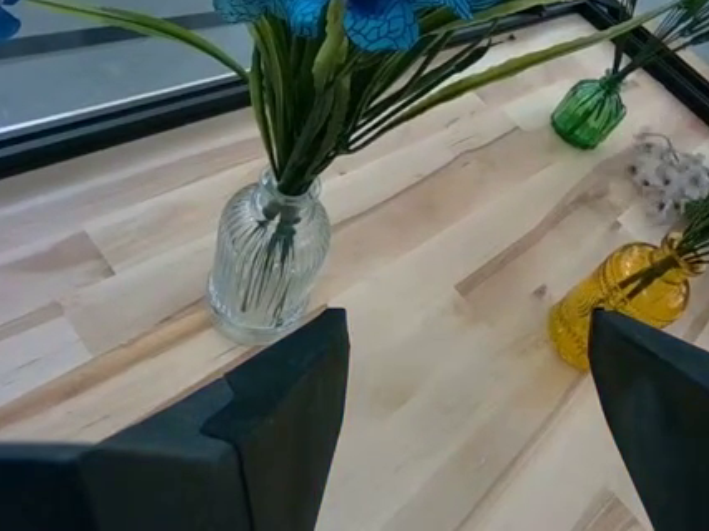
**Question:** left or right for the yellow vase at x=658, y=301
**Answer:** Right

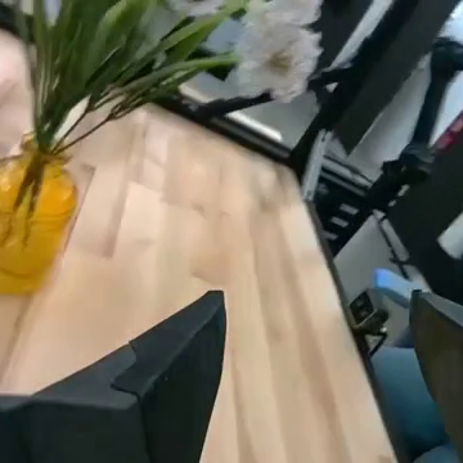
**Question:** left or right for the yellow vase at x=18, y=229
**Answer:** Left

